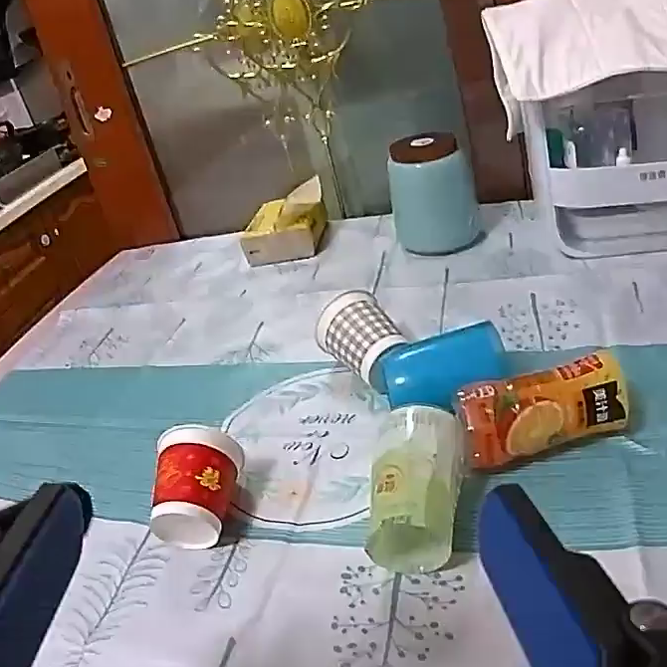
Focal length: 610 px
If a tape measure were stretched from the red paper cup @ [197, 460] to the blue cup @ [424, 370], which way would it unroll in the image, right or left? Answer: right
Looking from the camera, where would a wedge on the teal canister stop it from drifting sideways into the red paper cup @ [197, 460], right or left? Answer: left
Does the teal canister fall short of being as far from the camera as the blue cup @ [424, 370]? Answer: no
